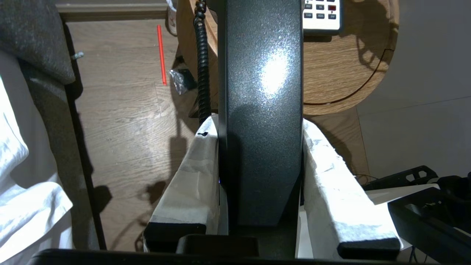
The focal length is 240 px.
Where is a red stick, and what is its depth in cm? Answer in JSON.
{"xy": [161, 55], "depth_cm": 90.1}
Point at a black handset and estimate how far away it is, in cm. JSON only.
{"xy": [261, 73], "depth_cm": 8.9}
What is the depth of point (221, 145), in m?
0.094
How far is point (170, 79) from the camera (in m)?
0.902
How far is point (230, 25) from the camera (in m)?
0.089
